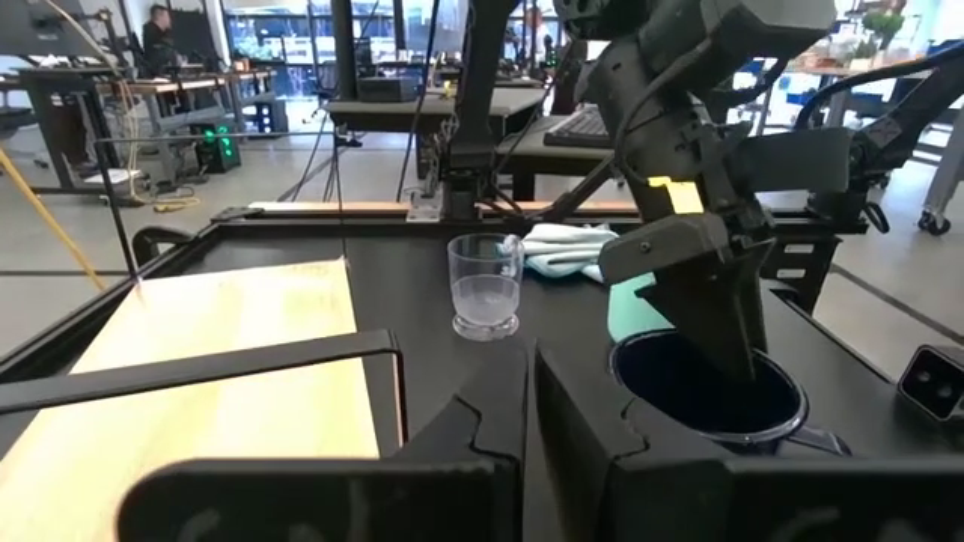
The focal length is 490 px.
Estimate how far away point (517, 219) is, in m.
0.744
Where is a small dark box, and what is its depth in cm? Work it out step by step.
Location: (931, 381)
Edges: (930, 347), (930, 417)
Apparent size = 417 - 347 = 70 px
Physical size ≈ 5.5 cm
Distance = focal length · physical size / apparent size = 490 · 5.5 / 70 = 38.5 cm
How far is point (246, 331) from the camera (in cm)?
41.0
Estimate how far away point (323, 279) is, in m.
0.505
